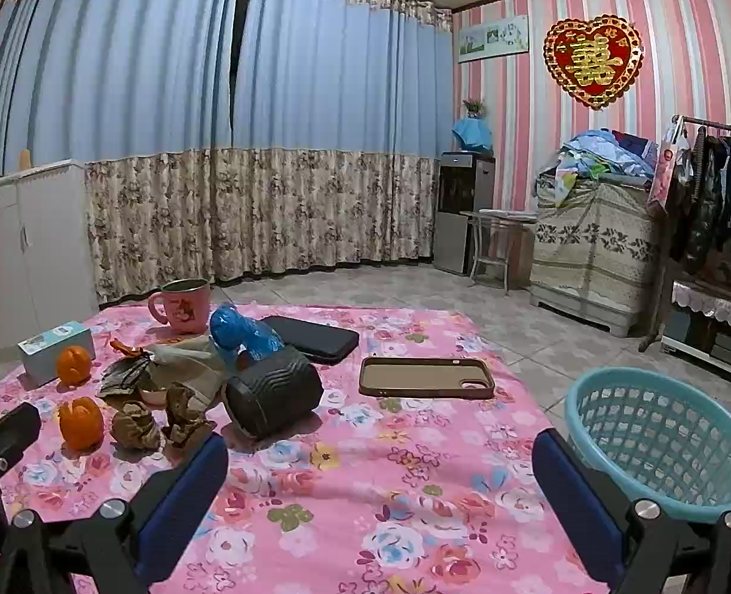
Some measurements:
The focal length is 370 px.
| depth separation the spot at pixel 600,283 to the spot at pixel 177,244 | 0.4 metres |
| the spot at pixel 283,425 z distance from camera | 0.3 metres |
| depth of the spot at pixel 546,515 | 0.2 metres |
| depth order the spot at pixel 150,118 vs the spot at pixel 277,452 - farther | the spot at pixel 150,118 |
